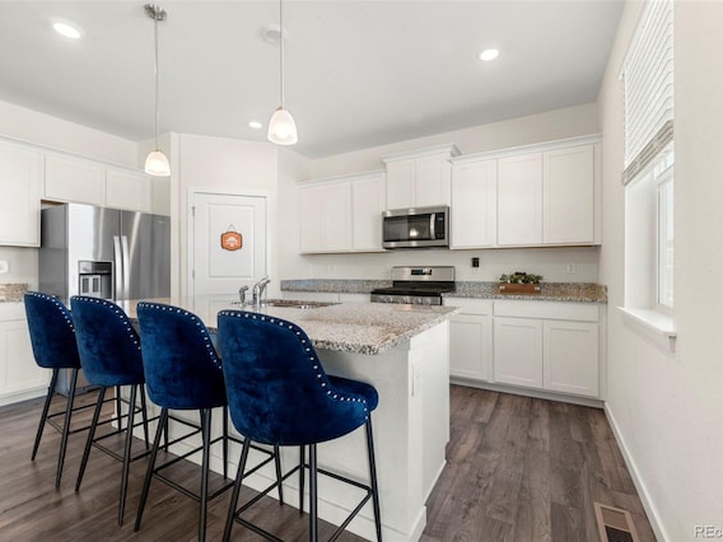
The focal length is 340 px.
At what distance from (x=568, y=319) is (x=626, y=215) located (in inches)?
44.3

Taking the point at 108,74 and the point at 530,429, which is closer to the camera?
the point at 530,429

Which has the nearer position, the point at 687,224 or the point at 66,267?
the point at 687,224

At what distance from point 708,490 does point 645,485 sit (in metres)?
0.75

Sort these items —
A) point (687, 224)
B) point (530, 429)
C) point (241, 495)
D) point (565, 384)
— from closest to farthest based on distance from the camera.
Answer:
point (687, 224) < point (241, 495) < point (530, 429) < point (565, 384)

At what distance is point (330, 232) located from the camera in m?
4.48

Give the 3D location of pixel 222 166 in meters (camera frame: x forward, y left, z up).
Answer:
(4.25, 1.70, 1.29)

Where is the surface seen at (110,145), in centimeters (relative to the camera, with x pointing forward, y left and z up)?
(411, 295, 148)

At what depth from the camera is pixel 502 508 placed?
1.62 metres

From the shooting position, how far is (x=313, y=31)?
7.67 feet

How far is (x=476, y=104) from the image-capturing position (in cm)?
331

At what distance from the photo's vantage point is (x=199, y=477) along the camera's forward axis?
190cm

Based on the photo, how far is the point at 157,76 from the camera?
277 centimetres

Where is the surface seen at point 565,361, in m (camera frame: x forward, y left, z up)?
(2.85, -1.73, -0.77)

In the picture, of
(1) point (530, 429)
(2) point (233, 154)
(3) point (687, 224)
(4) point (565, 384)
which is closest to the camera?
(3) point (687, 224)

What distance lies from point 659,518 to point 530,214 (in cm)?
244

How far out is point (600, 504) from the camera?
1.62 metres

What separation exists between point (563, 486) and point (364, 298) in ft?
8.20

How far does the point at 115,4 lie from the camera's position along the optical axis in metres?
2.14

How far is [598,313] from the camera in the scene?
2.71m

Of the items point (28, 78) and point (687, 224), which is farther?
point (28, 78)

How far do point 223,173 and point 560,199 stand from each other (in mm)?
3740

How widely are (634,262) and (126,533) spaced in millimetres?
2933
